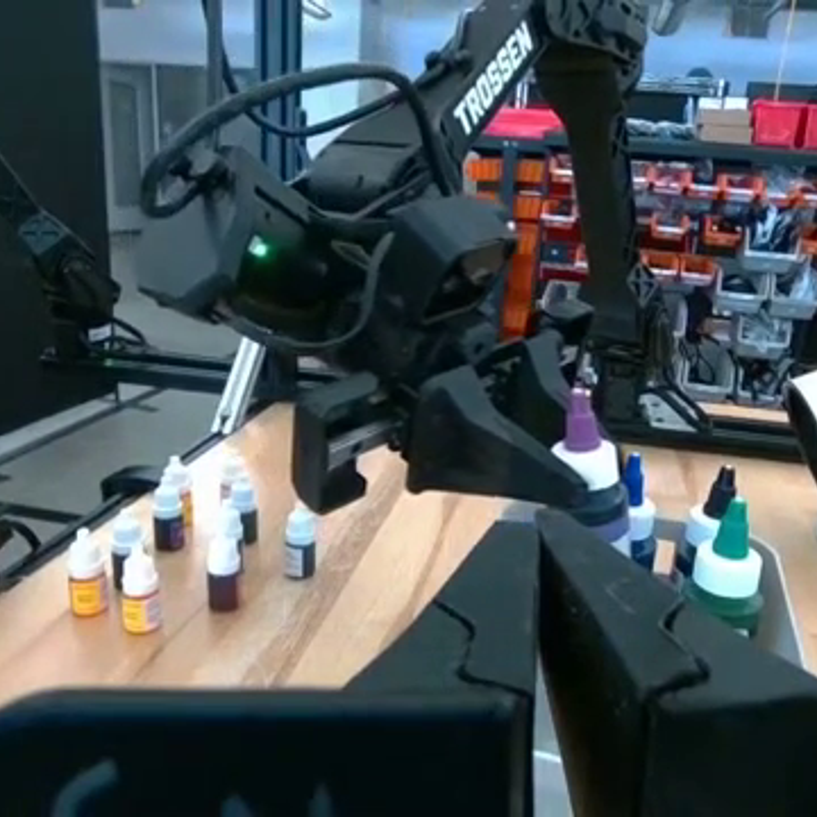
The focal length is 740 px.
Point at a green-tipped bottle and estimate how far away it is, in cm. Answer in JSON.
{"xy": [722, 588], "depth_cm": 30.9}
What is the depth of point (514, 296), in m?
2.560
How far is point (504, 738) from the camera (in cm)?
3.5
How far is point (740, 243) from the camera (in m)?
2.138
